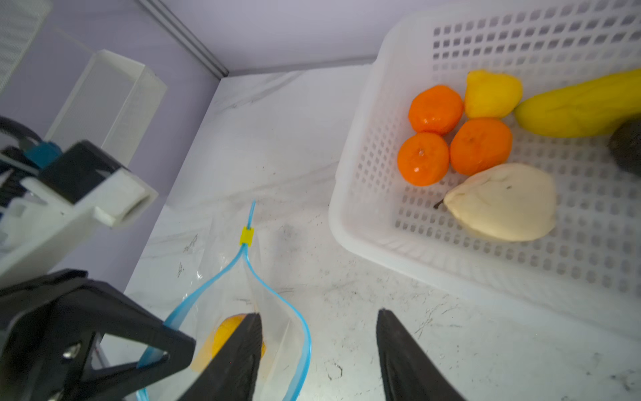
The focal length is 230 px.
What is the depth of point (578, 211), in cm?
21.9
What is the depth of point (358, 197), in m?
0.252
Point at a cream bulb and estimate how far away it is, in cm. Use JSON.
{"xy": [502, 201], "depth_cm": 19.3}
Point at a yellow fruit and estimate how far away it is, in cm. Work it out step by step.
Position in the image: (492, 94)
Opposite edges: (493, 73), (493, 117)
Size in pixels = 117 - 73 = 44 px
Real size ≈ 4.6 cm
Distance from the camera = focal length × real size / size in pixels = 230 × 4.6 / 44 = 24.0 cm
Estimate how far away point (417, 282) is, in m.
0.269
